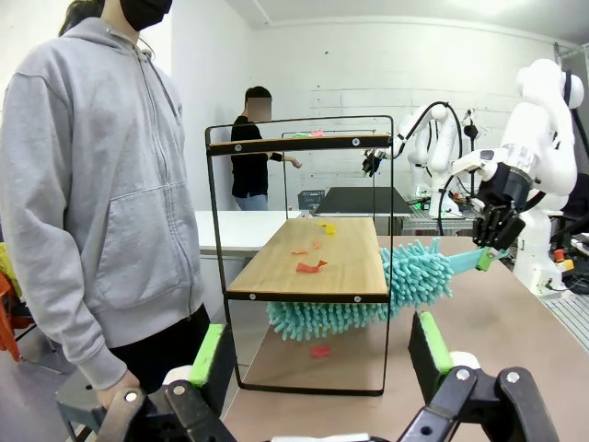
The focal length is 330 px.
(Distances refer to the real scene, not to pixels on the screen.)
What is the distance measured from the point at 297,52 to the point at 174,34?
1.91 metres

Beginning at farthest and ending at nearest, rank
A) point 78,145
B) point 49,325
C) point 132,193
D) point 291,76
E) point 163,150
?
point 291,76
point 163,150
point 132,193
point 78,145
point 49,325

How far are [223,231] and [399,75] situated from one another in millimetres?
2940

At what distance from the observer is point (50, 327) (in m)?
0.35

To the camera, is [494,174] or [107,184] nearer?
[107,184]

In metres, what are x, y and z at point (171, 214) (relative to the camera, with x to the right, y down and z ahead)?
(-0.228, -0.022, 0.589)

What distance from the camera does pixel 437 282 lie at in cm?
46.3

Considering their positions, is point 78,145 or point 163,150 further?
point 163,150

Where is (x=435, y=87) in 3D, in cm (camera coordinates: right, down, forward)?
(155.4, -152.6, 324.8)

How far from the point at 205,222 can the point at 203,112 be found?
119.7cm

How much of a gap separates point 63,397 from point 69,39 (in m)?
1.01

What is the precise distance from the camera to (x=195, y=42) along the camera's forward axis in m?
2.11

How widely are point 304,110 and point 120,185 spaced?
334.0cm

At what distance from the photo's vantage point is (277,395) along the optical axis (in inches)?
16.80

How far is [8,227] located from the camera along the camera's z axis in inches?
12.29

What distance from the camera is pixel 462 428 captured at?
0.33m

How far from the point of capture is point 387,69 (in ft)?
10.79

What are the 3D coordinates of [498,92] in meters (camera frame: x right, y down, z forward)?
(2.329, -1.531, 3.114)

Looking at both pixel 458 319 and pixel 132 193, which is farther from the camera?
pixel 458 319

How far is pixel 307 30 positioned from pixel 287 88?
0.73 m

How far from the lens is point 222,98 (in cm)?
269.0

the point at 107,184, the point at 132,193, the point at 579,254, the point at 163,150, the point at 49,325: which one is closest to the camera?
the point at 49,325

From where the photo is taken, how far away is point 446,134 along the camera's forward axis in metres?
1.84
